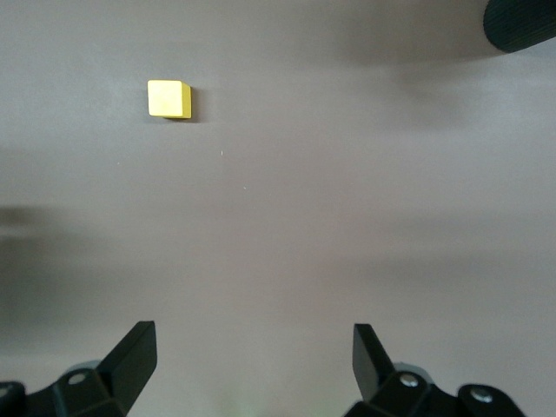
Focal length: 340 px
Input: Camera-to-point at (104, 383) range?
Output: About 11.3 cm.
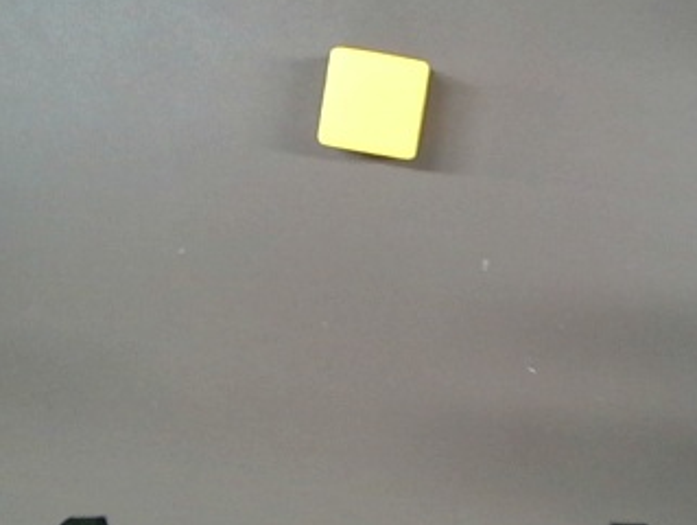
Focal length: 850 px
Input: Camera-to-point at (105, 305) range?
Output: About 50.5 cm.
